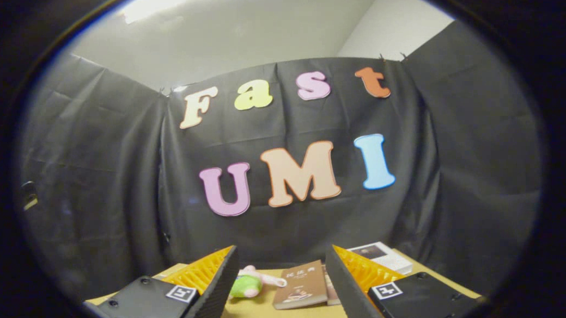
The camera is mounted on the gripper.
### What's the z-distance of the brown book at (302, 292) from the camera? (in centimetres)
39.0 centimetres

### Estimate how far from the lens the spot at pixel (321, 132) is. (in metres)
0.982 metres

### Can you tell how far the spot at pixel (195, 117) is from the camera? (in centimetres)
116.7 centimetres

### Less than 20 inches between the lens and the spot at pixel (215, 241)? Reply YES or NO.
NO

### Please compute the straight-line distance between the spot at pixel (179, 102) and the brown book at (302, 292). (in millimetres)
1623 millimetres

